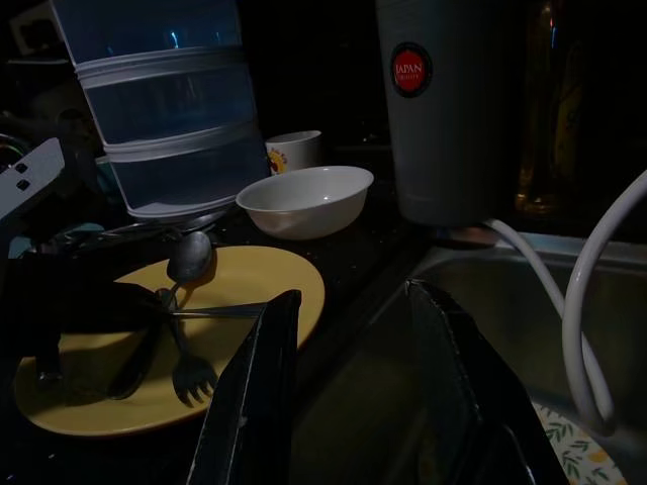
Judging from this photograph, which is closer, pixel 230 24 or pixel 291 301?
pixel 291 301

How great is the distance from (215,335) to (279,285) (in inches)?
2.72

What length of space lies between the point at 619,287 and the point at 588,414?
157 mm

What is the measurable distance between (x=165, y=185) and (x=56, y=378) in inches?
14.48

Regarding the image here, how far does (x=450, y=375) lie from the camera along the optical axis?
0.077m

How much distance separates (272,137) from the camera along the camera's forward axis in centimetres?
61.7

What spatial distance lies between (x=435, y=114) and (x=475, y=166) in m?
0.066

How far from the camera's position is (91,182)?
0.673ft

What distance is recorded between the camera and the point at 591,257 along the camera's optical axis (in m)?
0.246

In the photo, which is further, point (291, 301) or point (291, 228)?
point (291, 228)

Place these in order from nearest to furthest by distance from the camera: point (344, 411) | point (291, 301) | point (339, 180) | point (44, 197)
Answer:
1. point (291, 301)
2. point (44, 197)
3. point (344, 411)
4. point (339, 180)

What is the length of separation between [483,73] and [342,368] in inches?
11.00

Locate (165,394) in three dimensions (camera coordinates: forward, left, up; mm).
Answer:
(237, 93, -96)

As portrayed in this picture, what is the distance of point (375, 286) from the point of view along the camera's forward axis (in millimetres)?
357

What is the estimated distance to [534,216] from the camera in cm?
40.7

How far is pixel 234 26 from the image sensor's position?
22.70 inches

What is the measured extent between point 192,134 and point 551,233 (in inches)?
17.37

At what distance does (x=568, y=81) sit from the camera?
1.181ft

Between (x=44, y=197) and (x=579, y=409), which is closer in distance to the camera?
(x=44, y=197)

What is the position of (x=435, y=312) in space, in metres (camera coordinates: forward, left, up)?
(0.091, -0.026, -0.018)

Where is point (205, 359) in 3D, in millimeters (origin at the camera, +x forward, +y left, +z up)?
(258, 75, -81)

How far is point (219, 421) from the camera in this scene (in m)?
0.067

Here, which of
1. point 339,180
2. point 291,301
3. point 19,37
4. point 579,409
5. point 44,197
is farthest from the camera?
point 19,37
